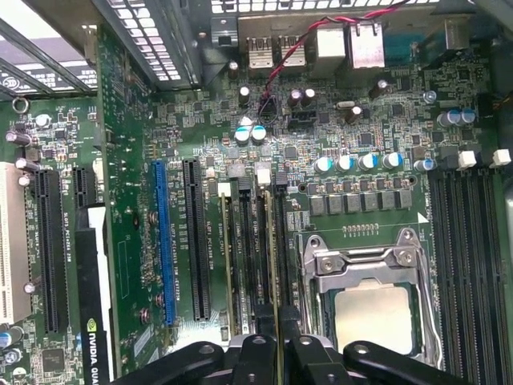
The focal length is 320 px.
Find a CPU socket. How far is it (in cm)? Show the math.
Location: (372, 309)
Endpoints: (303, 307), (431, 297)
Apparent span = √((431 − 303)² + (307 − 297)²) = 128 px
Actual span ≈ 7.6 cm
Distance = focal length × actual span ÷ apparent span = 320 × 7.6 ÷ 128 = 19.0 cm
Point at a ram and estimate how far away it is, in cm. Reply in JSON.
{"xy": [272, 257], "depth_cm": 16.3}
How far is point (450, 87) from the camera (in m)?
0.193
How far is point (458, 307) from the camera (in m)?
0.187
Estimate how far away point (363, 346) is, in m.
0.108
